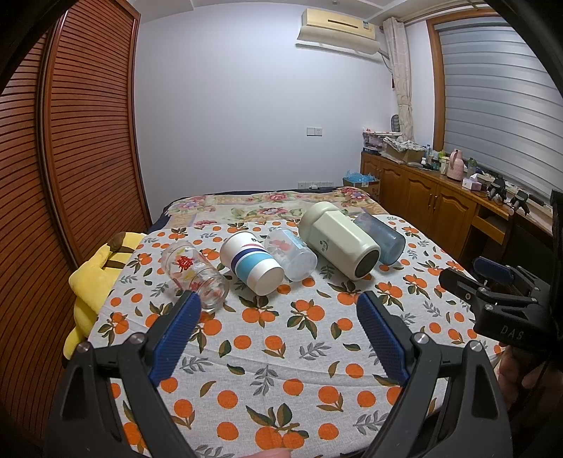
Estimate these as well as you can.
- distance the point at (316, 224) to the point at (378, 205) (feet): 3.6
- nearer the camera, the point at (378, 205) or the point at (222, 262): point at (222, 262)
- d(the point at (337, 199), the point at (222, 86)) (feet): 5.1
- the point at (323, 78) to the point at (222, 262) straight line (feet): 7.5
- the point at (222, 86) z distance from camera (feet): 5.5
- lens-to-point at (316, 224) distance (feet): 1.2
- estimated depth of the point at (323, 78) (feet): 5.9
